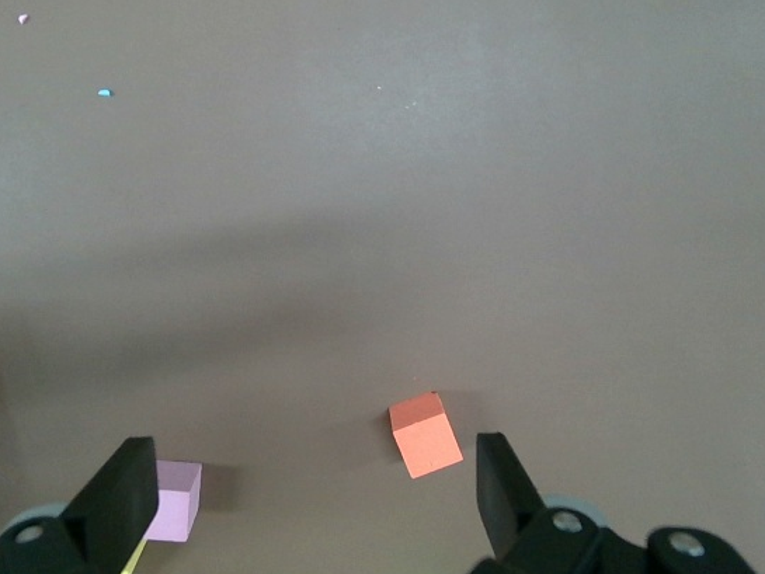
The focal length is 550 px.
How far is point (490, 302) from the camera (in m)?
0.61
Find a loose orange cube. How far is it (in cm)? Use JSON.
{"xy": [424, 435], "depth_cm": 57.9}
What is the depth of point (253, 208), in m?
0.59
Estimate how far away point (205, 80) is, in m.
0.57
